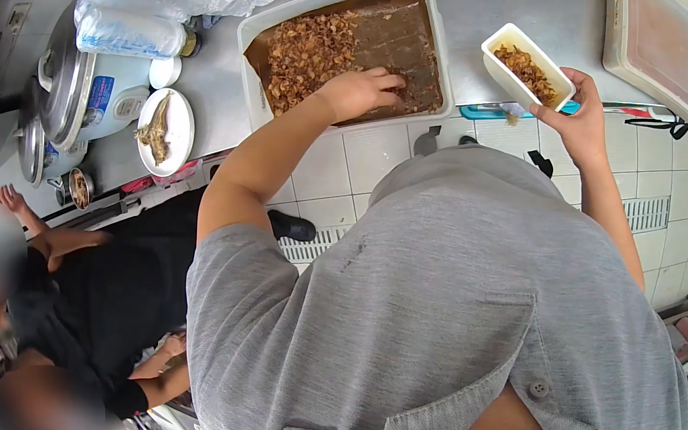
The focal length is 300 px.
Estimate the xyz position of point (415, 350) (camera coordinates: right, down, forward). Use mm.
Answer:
(40, 79, 158)

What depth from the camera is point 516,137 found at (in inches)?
44.40

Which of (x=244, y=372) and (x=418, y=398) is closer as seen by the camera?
(x=418, y=398)

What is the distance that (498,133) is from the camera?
1168 millimetres

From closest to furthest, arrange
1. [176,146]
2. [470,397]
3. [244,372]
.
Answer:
[470,397], [244,372], [176,146]

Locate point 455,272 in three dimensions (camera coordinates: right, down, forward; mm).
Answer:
(72, 38, 185)

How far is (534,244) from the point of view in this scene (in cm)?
18.5

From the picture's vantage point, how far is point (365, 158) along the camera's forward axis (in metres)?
1.397

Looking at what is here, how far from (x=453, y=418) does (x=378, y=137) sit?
1.307 meters

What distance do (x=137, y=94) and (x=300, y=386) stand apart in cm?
82.4

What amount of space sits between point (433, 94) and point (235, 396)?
1.776 ft

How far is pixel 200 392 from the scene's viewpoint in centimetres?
16.1

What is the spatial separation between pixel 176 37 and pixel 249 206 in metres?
0.508

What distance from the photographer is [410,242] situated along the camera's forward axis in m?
0.206

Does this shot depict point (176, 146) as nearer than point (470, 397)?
No

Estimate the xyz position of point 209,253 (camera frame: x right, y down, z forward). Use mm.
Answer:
(-123, 34, 253)

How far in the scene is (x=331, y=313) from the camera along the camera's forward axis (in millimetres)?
191

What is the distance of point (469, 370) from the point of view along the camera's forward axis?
136 millimetres

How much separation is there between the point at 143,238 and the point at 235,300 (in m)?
0.819

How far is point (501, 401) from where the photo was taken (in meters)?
0.125

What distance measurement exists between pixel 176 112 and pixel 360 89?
543 mm

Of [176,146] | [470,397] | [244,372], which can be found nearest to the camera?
[470,397]
